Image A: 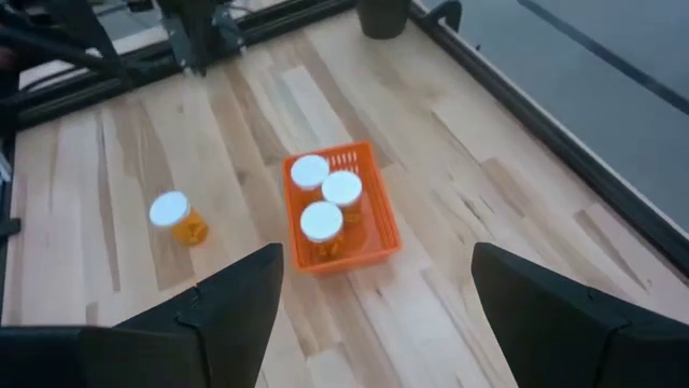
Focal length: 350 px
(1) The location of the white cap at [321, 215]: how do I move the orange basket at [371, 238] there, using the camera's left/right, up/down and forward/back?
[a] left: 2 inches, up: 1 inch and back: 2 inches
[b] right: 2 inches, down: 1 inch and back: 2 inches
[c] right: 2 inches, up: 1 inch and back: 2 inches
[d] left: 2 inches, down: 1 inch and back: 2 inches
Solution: a
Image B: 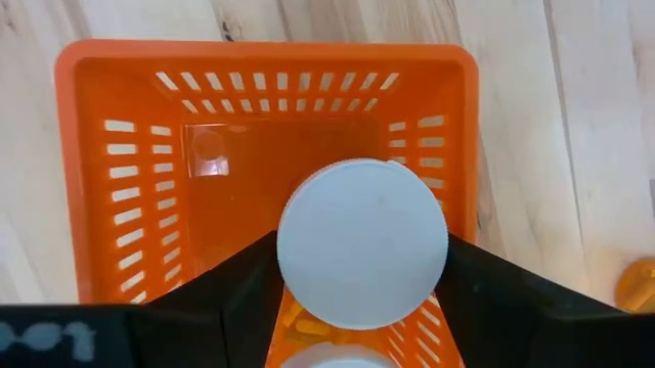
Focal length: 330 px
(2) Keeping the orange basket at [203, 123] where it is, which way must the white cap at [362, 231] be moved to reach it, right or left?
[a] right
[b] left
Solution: b
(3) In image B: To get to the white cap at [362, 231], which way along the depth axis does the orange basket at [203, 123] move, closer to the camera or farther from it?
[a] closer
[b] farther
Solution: a
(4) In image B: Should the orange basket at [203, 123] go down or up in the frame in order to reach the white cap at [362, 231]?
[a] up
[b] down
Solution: b
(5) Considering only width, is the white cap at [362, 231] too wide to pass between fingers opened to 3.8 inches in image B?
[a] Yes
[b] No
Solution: b
